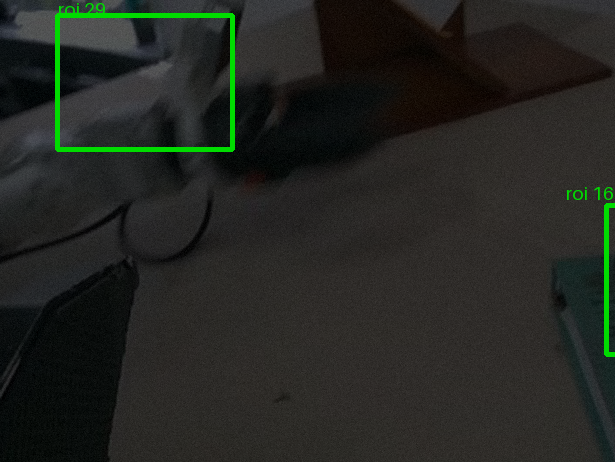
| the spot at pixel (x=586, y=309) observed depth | 32.6 cm |
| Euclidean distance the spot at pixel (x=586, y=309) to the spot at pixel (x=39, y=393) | 30.3 cm |
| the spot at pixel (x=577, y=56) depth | 63.0 cm |
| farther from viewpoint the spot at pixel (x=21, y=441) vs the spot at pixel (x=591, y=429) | the spot at pixel (x=591, y=429) |
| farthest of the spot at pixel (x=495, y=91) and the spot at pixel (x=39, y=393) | the spot at pixel (x=495, y=91) |
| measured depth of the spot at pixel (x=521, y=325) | 36.5 cm |
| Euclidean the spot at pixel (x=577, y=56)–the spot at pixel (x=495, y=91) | 11.5 cm |
